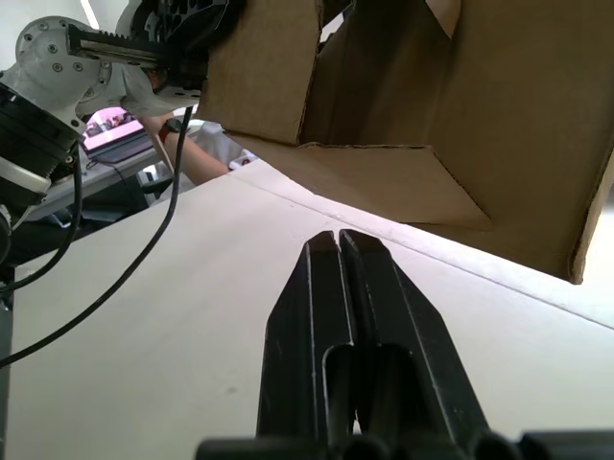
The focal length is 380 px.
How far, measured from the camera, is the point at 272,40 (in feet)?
0.374

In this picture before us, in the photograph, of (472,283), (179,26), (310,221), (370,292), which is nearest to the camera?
(370,292)

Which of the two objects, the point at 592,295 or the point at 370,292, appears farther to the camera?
the point at 592,295

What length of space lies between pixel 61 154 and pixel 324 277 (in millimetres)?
245

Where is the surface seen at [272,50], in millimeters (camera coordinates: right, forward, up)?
(-10, 114, 54)

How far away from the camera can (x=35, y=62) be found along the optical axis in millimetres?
223

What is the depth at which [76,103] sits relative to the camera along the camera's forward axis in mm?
239

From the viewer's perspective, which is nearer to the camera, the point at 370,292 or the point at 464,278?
the point at 370,292

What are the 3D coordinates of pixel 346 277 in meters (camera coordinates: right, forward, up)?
(0.008, 0.074, -0.010)

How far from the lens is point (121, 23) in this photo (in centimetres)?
20.5

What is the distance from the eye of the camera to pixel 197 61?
0.564ft

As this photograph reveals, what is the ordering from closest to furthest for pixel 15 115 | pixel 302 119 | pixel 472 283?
1. pixel 302 119
2. pixel 15 115
3. pixel 472 283

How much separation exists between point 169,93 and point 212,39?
6.4cm

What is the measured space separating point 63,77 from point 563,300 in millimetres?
379

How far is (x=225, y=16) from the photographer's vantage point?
0.140 metres

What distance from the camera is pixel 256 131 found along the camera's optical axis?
4.78 inches

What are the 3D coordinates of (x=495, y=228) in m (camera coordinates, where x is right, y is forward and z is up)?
(0.049, 0.097, 0.000)

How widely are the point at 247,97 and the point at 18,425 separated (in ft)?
1.036

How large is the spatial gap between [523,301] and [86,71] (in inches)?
13.74

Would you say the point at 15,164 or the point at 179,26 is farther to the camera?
the point at 15,164

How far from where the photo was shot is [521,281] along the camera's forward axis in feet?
1.015

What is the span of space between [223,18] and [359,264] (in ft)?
0.383

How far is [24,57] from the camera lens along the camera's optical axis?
22.3cm
